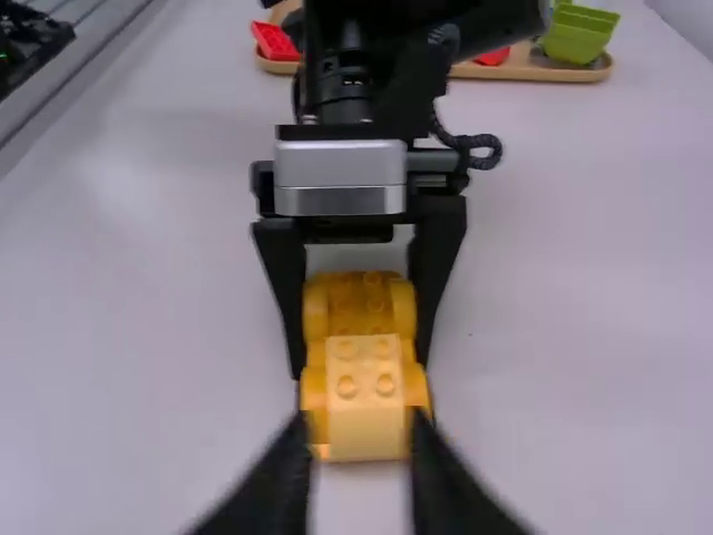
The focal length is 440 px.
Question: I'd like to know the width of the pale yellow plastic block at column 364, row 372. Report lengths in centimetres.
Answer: It's about 3.1 centimetres across.

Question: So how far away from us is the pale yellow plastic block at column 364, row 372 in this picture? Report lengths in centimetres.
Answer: Somewhere near 18.6 centimetres.

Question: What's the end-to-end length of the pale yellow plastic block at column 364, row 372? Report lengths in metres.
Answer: 0.052 metres or so.

